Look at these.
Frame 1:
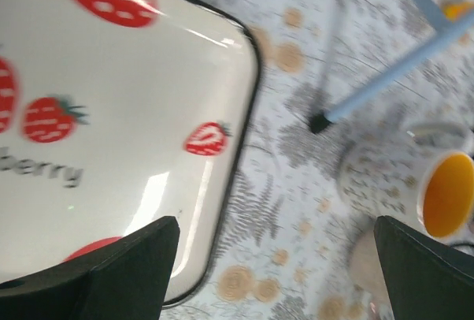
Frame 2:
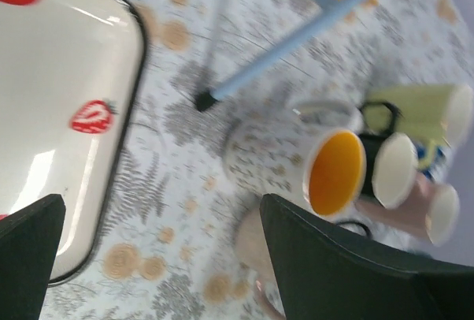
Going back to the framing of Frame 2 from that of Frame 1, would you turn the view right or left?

right

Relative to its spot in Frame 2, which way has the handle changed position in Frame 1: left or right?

right

